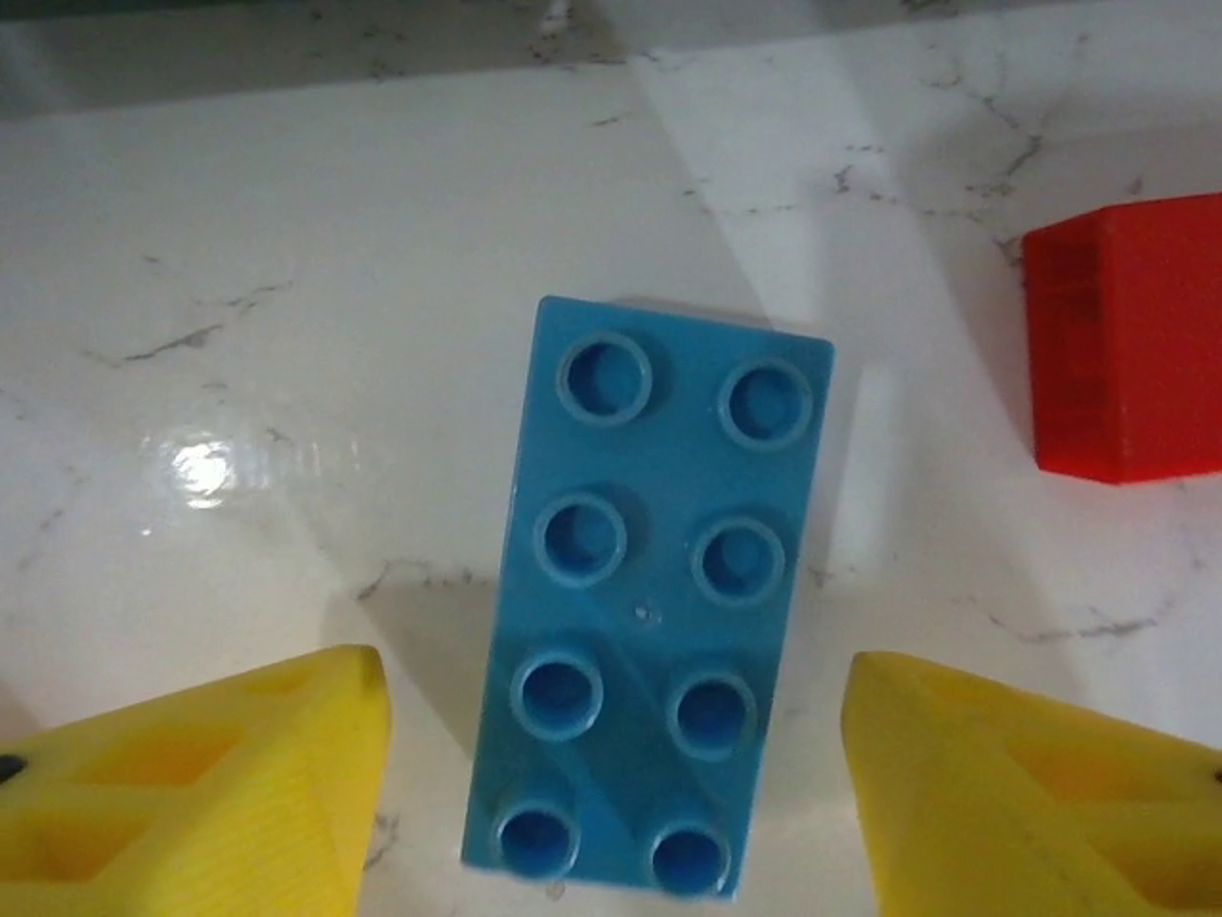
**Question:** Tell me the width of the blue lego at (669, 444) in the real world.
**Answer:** around 3.0 cm

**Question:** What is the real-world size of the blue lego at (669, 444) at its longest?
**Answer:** around 6.1 cm

